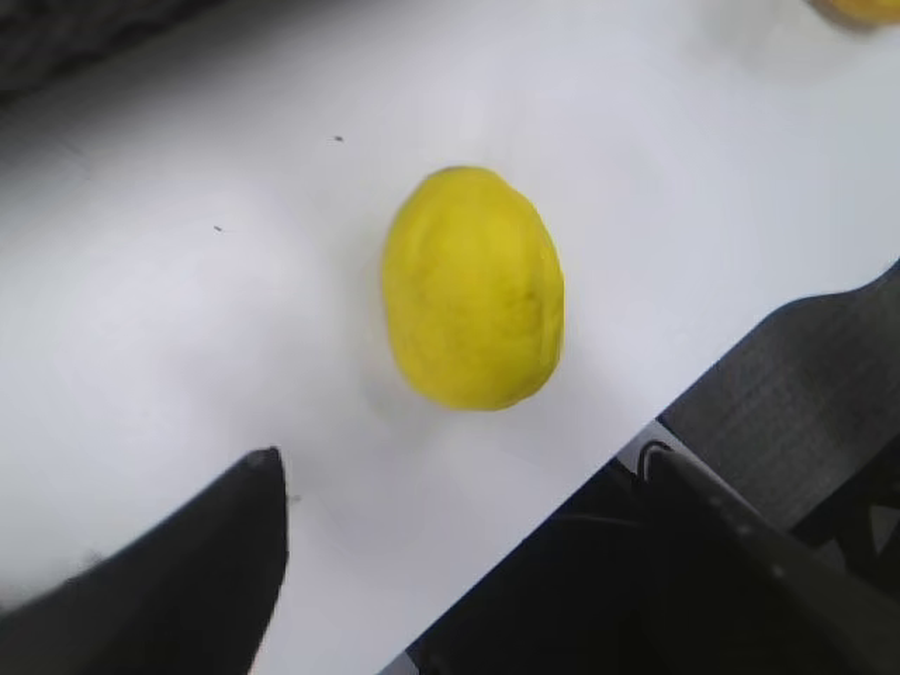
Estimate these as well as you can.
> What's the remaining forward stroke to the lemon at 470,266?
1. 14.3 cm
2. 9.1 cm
2
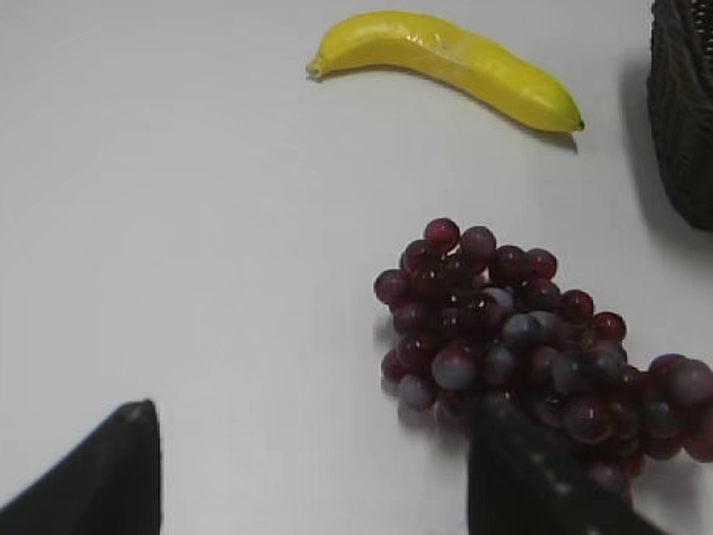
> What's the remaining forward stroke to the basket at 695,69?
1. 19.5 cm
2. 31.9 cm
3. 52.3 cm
2
